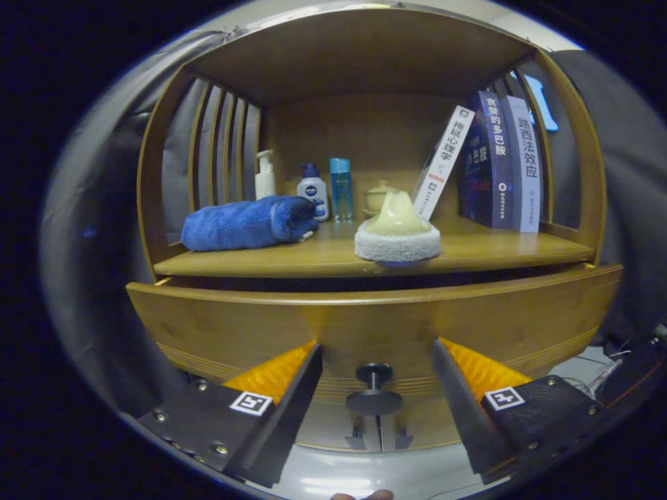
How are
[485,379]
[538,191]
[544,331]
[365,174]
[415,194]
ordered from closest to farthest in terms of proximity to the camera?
[485,379] < [544,331] < [538,191] < [415,194] < [365,174]

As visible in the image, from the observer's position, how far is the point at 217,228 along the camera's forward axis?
0.853 feet

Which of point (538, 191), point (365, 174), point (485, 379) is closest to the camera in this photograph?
point (485, 379)

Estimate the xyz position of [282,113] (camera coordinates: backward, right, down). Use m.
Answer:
(-0.485, -0.155, -0.406)

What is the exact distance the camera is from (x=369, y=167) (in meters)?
0.490

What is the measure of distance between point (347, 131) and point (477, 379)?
564mm

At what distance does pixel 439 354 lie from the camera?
0.115 meters

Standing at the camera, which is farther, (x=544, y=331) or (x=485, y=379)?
(x=544, y=331)

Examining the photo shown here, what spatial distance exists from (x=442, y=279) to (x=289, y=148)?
506 millimetres

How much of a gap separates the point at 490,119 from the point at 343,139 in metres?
0.335

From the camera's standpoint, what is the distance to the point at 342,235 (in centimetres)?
30.9

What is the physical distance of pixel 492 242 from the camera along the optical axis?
0.205 metres

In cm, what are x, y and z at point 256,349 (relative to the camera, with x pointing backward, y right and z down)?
(-15.8, -6.5, 8.8)

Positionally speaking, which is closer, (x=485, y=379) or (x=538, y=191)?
(x=485, y=379)

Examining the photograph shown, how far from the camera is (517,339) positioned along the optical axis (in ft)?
0.402

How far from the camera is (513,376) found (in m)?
0.066

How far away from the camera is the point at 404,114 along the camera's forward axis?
43.8cm

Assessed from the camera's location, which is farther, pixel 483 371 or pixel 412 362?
pixel 412 362

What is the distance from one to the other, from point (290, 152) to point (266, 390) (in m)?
0.555

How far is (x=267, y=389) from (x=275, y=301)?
7.1 centimetres

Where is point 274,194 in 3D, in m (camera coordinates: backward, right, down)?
(-0.470, -0.132, -0.137)

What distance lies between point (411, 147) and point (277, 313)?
49.7 centimetres

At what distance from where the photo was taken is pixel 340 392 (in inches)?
5.90
